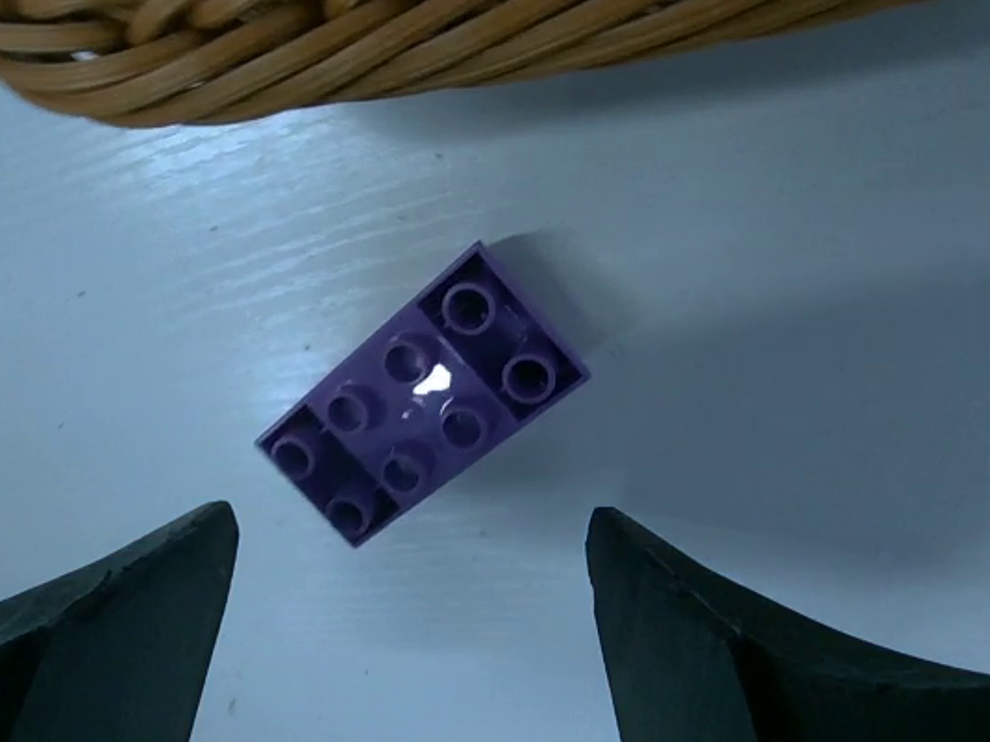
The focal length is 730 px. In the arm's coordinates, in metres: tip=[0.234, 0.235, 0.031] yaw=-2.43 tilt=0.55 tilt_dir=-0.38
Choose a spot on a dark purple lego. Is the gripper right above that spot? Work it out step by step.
Dark purple lego: at (420, 389)
Where the gripper would land: (408, 525)
Offset right in the picture ≈ 0.002 m
Offset up in the picture ≈ 0.029 m
Picture right, in the arm's axes = (cos(yaw), sin(yaw)) = (cos(-2.43), sin(-2.43)) = (-0.757, -0.653)
Picture up, in the arm's axes = (-sin(yaw), cos(yaw)) = (0.653, -0.757)
Move = offset right × picture right + offset up × picture up = 0.002 × (-0.757, -0.653) + 0.029 × (0.653, -0.757) = (0.017, -0.023) m
Goal = tip + move = (0.234, 0.235) + (0.017, -0.023) = (0.251, 0.212) m
Distance to move = √(0.017² + (-0.023)²) = 0.029 m
Lined up (within 0.02 m)? 0.029 ≥ 0.02, so no
